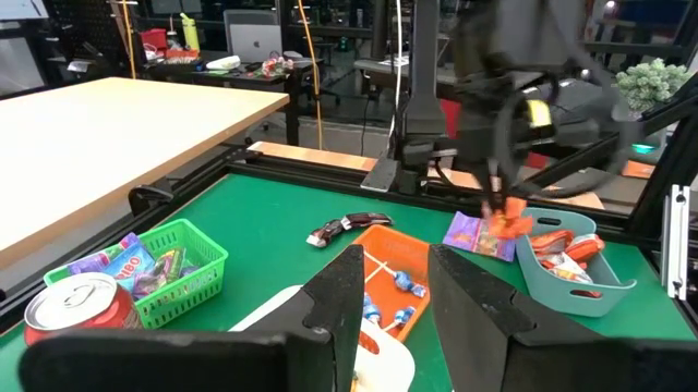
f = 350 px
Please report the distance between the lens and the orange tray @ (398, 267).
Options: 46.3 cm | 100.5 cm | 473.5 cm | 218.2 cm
46.3 cm

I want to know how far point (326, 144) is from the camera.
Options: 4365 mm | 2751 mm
2751 mm

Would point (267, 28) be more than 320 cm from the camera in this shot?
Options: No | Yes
No

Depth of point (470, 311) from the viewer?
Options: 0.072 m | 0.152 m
0.072 m

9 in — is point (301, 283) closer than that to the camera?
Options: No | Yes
No

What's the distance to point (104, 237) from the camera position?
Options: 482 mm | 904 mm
482 mm

